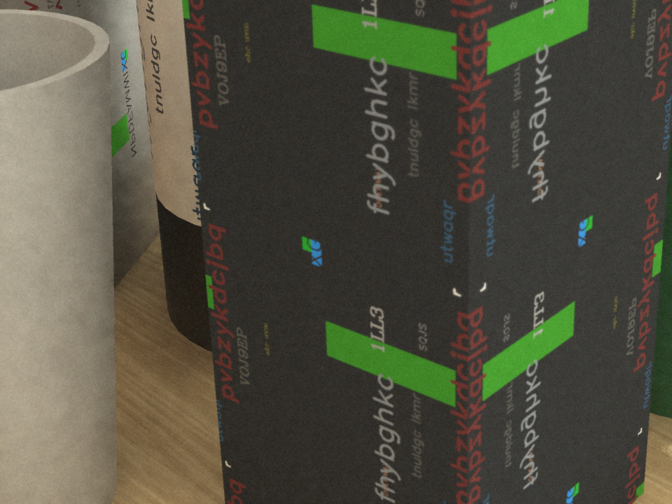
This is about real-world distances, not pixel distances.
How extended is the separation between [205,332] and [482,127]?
0.180m

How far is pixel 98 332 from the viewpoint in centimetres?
30.3

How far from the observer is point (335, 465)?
0.924ft

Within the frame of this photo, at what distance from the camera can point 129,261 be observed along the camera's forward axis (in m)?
0.442

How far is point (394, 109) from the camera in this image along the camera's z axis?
0.236 metres

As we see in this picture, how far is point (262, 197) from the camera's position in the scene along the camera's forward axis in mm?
267

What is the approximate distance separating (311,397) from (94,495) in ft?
0.233

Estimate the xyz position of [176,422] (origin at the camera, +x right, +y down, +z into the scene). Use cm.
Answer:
(-4.2, 4.5, 36.1)

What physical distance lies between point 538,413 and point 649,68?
7.2 centimetres

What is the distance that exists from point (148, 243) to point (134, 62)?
0.203 feet

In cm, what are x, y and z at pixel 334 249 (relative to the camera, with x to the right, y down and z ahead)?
(0.0, 0.0, 25.9)

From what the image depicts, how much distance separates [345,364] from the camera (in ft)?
0.880

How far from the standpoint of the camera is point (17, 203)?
0.272 metres

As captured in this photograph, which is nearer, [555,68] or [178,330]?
[555,68]

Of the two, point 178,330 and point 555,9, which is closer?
point 555,9

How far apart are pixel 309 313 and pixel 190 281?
12.5 centimetres

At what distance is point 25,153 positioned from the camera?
10.54 inches

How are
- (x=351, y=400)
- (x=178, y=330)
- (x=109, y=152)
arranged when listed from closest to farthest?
(x=351, y=400), (x=109, y=152), (x=178, y=330)

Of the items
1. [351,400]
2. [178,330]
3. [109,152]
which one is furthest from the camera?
[178,330]

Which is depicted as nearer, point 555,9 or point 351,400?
point 555,9

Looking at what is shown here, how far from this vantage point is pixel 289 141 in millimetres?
256

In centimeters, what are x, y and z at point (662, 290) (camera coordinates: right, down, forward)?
(8.2, 1.0, 34.1)

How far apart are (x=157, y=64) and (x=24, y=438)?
4.57 inches
